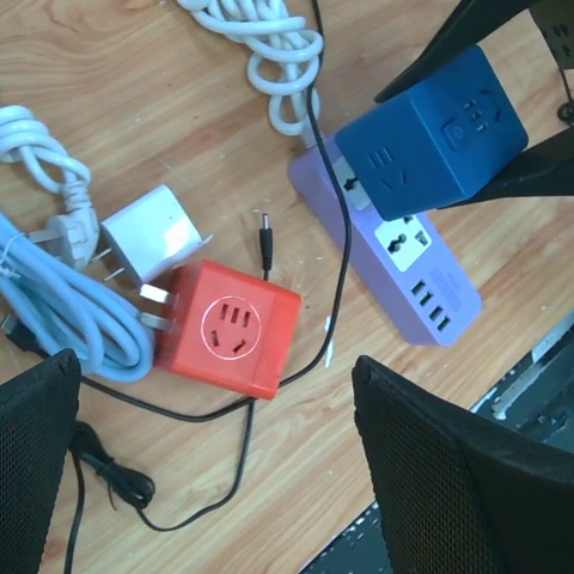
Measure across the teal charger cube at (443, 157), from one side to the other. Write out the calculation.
Real span ≈ 5.9 cm
Edge pixels: (404, 92), (469, 198)
Span in the image = √((469 - 404)² + (198 - 92)²) = 124 px
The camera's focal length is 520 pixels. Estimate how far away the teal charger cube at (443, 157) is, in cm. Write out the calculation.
Depth = focal length · real span / span in the image = 520 · 5.9 / 124 = 24.7 cm
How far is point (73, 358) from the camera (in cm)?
14.2
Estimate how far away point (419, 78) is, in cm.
23.8
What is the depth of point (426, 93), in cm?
23.9
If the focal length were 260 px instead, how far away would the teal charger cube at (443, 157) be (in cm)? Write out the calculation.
Depth = focal length · real span / span in the image = 260 · 5.9 / 124 = 12.4 cm
